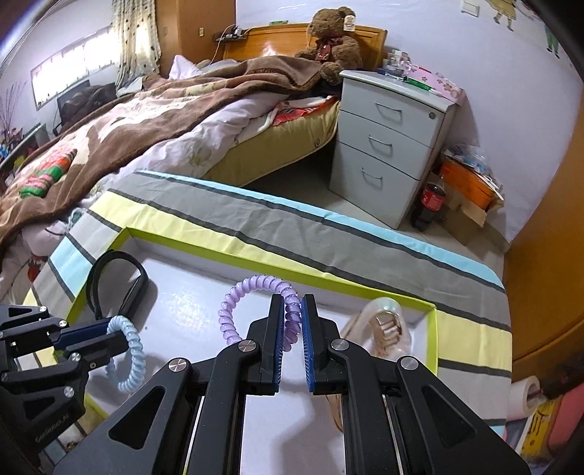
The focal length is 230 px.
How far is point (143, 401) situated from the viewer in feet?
0.150

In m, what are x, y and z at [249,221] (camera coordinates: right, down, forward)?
(-0.041, -0.024, 0.224)

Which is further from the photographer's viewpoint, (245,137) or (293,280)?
(245,137)

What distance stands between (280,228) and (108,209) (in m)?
0.251

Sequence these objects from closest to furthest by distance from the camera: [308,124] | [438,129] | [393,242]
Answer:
1. [393,242]
2. [438,129]
3. [308,124]

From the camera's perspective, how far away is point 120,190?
266mm

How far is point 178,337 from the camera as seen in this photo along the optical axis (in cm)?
14.6

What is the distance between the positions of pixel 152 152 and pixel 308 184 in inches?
30.51

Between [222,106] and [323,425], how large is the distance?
0.735 metres

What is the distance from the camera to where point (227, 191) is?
0.255 meters

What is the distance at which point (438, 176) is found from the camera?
77.3 cm

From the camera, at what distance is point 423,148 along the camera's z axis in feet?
2.003

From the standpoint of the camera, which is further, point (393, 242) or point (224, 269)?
point (393, 242)

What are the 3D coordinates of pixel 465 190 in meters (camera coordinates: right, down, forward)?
(0.756, -0.237, 0.733)

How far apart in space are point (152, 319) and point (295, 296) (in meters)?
0.123

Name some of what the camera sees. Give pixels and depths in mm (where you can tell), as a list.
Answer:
- bed (109, 121)
- purple spiral band (233, 311)
- black wristband (112, 281): 162 mm
- light blue spiral band (133, 356)

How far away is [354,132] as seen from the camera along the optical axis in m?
0.768

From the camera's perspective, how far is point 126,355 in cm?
12.8
